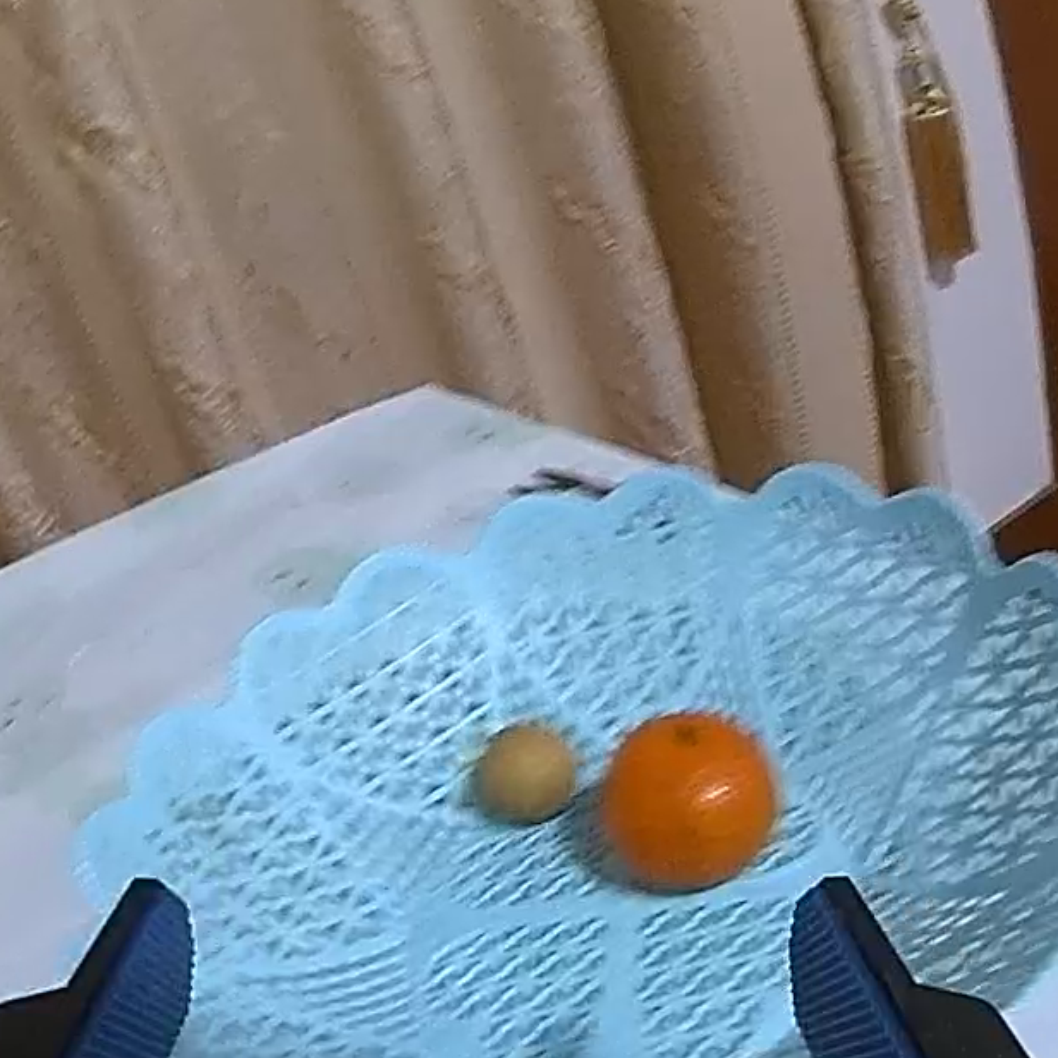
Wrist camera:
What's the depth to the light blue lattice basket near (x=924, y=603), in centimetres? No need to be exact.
about 23 centimetres
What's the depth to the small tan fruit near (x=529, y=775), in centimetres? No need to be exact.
about 25 centimetres
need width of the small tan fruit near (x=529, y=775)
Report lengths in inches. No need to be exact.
about 1 inch
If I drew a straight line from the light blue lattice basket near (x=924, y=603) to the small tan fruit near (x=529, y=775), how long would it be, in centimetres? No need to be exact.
about 10 centimetres
